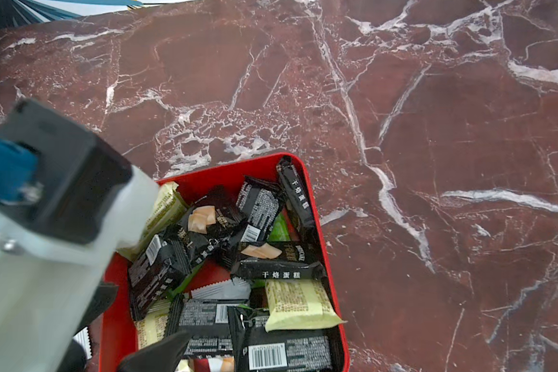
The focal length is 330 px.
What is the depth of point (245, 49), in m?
0.432
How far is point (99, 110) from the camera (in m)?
0.433
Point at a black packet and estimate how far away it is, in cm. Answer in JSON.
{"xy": [300, 263], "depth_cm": 24.9}
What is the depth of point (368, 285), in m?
0.294
